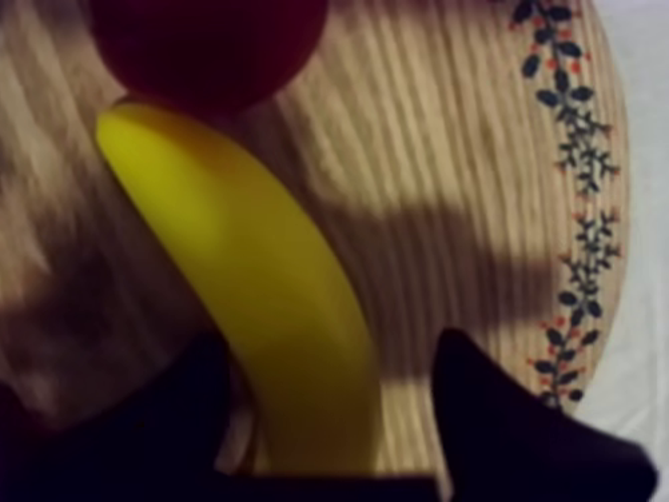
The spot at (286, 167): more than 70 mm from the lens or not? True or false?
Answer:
True
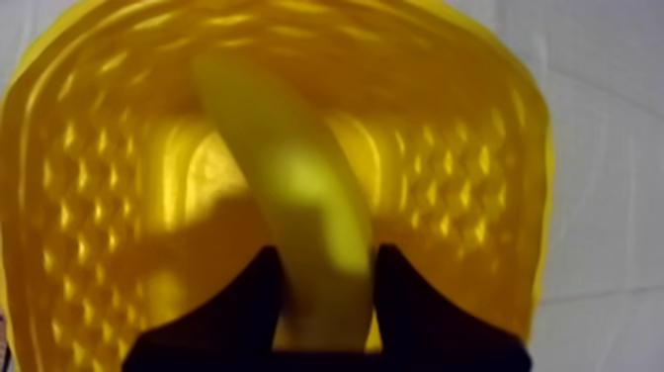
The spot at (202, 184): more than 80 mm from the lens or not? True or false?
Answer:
True
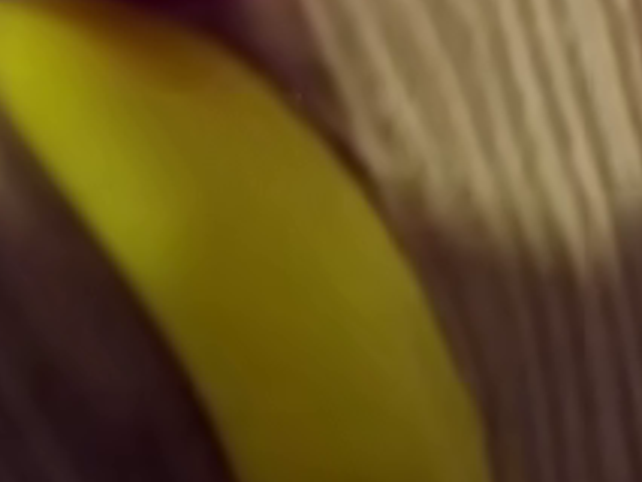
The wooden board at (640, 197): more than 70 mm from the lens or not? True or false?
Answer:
True
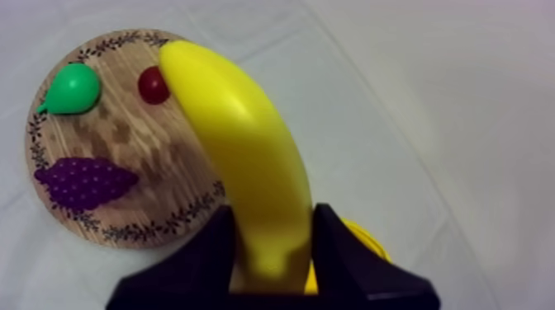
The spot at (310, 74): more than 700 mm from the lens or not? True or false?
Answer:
False
